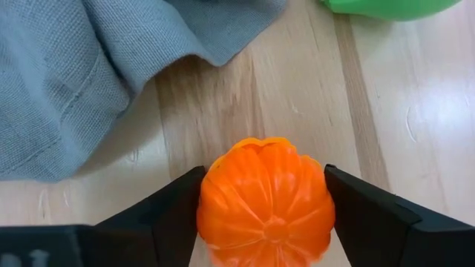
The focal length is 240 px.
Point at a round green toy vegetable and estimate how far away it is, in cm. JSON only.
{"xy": [396, 11], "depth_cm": 9.8}
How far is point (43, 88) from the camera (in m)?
0.068
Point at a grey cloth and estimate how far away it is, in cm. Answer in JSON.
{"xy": [86, 47], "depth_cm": 6.2}
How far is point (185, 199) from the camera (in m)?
0.080
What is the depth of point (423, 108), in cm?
11.8
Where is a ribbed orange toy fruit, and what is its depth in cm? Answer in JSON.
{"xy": [266, 208], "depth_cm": 7.5}
